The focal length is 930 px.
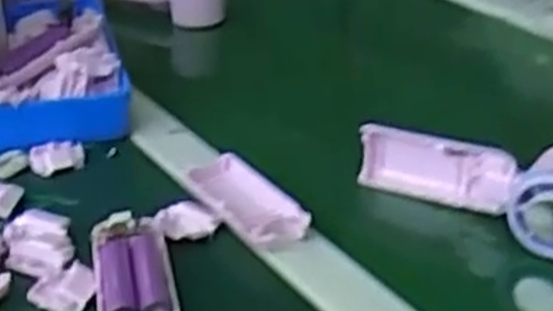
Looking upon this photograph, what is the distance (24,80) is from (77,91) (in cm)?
4.2

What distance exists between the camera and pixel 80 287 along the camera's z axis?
0.53 m

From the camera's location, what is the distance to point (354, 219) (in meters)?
0.72

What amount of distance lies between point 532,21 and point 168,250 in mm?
540

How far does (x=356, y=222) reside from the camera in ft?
2.35

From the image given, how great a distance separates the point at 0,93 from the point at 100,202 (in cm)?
11.8

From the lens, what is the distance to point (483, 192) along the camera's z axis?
0.62 metres

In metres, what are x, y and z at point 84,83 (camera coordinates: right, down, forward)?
(-0.145, -0.054, 0.693)

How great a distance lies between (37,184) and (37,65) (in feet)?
0.34

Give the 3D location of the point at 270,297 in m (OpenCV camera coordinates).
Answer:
(-0.004, 0.081, 0.536)

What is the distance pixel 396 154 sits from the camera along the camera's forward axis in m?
0.65

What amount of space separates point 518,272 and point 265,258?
0.525 feet

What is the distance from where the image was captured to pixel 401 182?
0.66m

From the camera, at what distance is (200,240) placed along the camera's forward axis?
23.06 inches

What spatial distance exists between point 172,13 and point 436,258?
1.298 ft

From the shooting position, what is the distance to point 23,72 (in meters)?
0.70

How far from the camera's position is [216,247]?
0.59 m

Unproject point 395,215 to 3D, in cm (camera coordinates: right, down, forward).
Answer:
(8.4, 4.2, 67.5)
